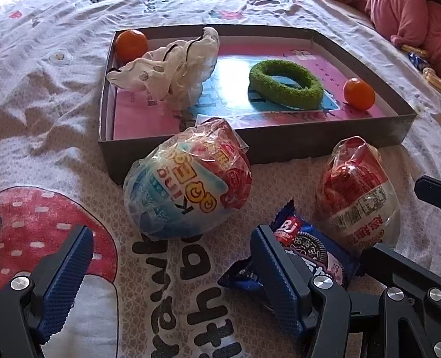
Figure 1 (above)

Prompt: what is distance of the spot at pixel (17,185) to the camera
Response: about 14.6 cm

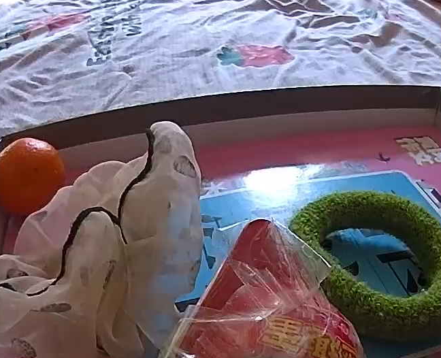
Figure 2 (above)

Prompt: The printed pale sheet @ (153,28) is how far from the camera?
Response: about 44.3 cm

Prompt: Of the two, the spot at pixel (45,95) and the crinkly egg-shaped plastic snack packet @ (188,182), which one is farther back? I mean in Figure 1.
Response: the spot at pixel (45,95)

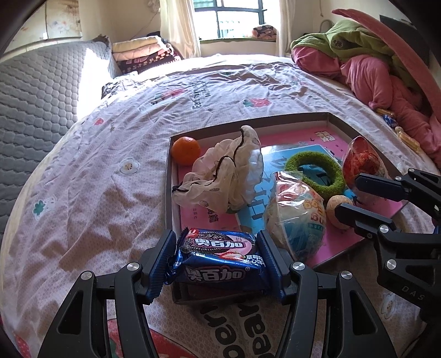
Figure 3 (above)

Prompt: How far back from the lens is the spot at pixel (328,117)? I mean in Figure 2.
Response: about 27.0 cm

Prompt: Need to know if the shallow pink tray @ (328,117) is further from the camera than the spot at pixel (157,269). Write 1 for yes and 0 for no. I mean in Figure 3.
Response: 1

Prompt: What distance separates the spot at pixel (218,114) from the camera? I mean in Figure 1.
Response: about 23.0 cm

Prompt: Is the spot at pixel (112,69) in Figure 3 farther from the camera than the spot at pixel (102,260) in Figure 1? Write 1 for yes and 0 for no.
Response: 1

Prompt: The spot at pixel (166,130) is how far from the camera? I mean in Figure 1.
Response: about 21.0 cm

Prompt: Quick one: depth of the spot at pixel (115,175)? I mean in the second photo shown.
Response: about 14.9 cm

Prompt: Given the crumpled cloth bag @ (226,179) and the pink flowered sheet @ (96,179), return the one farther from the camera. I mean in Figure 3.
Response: the pink flowered sheet

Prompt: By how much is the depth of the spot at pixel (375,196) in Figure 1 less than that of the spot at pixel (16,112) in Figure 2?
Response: 16.9 cm

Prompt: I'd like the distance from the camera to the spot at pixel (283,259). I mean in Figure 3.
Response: about 8.2 cm

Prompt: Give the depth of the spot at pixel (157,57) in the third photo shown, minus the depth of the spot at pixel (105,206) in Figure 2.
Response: 111.3 cm

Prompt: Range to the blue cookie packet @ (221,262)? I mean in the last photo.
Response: about 8.9 cm

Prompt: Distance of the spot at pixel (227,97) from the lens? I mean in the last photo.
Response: about 39.8 cm

